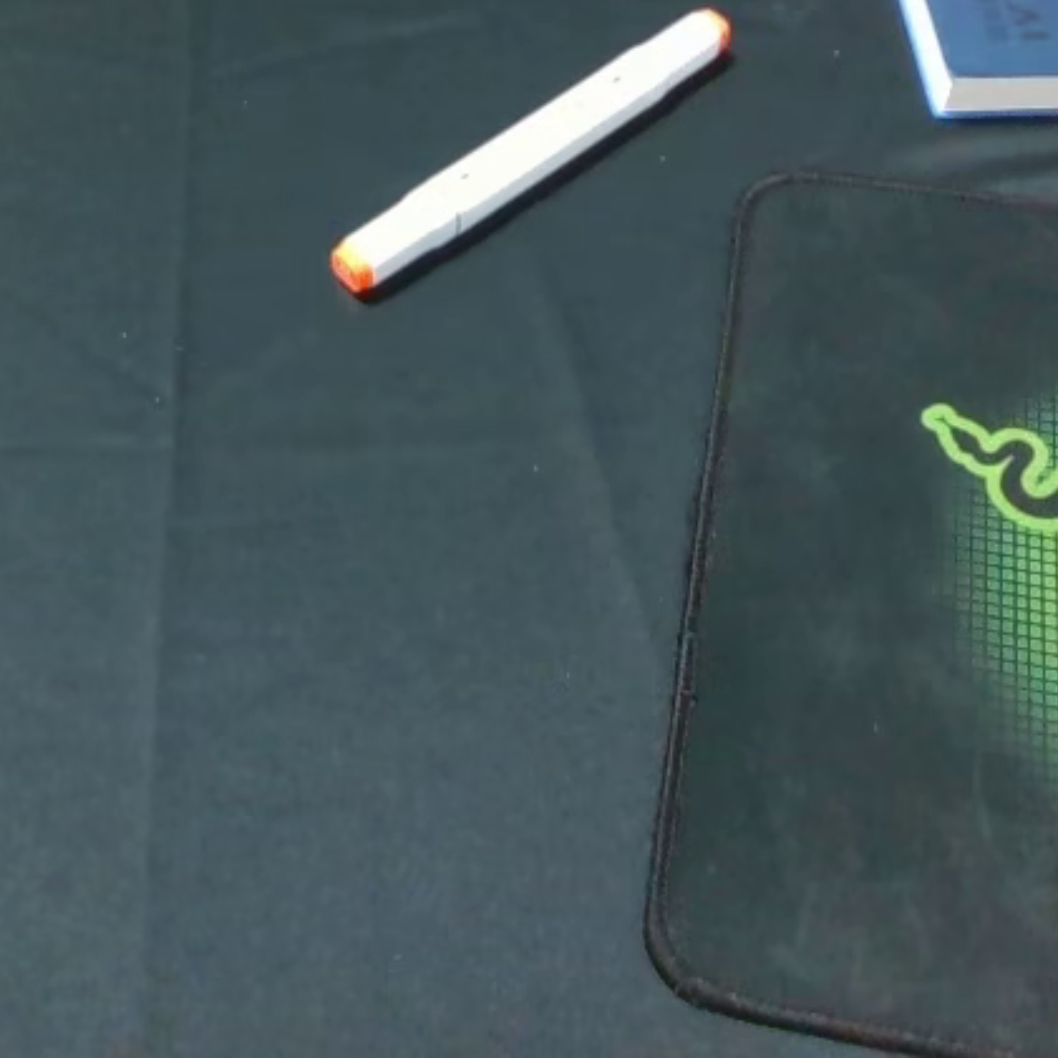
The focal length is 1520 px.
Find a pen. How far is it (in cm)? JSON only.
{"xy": [532, 149], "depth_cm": 44.8}
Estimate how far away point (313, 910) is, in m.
0.34
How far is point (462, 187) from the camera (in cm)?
43.8
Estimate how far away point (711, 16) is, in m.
0.48
